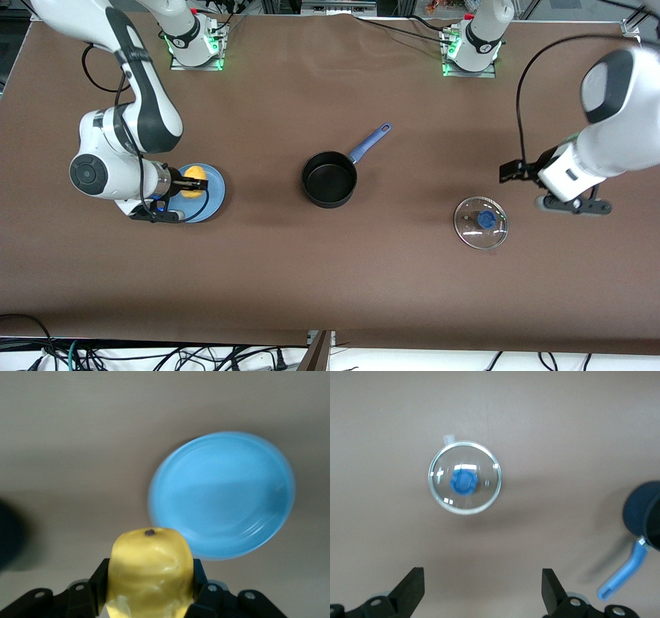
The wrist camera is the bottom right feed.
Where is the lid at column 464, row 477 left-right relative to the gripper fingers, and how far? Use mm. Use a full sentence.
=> Seen from the wrist camera, the lid at column 464, row 477 is offset from the fingertips by 59 millimetres to the left.
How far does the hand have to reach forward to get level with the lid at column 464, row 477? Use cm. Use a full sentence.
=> Measured along the approach axis, the fingertips are short of the lid at column 464, row 477 by 28.0 centimetres.
